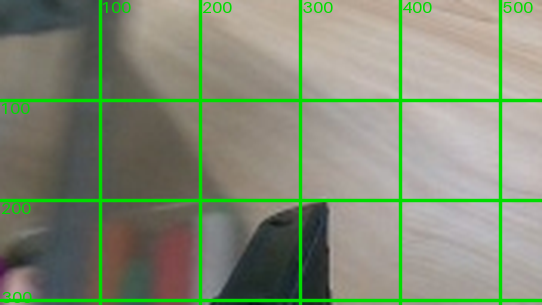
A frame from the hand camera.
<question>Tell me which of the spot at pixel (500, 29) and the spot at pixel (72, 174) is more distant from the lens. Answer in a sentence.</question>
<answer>Of the spot at pixel (500, 29) and the spot at pixel (72, 174), the one with the larger depth is the spot at pixel (500, 29).</answer>
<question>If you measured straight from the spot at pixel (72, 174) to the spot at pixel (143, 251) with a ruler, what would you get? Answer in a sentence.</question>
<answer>The distance from the spot at pixel (72, 174) to the spot at pixel (143, 251) is 13.6 cm.</answer>
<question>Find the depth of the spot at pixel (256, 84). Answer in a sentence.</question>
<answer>The scene depth at the spot at pixel (256, 84) is 33.0 cm.</answer>
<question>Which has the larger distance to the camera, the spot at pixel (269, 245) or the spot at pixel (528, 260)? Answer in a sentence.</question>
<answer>Looking at the spot at pixel (269, 245) and the spot at pixel (528, 260), the one further back is the spot at pixel (528, 260).</answer>
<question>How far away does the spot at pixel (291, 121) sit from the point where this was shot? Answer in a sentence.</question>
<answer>The range from the camera to the spot at pixel (291, 121) is 31.1 cm.</answer>
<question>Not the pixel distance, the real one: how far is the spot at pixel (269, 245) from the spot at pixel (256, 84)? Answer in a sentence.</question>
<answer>Taking depth into account, the spot at pixel (269, 245) and the spot at pixel (256, 84) are 24.1 cm apart.</answer>
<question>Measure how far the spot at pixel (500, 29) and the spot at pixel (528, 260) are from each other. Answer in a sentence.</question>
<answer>The spot at pixel (500, 29) and the spot at pixel (528, 260) are 11.2 cm apart.</answer>
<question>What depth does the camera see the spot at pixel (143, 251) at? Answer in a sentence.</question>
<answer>Seen from the camera, the spot at pixel (143, 251) lies at a depth of 29.2 cm.</answer>
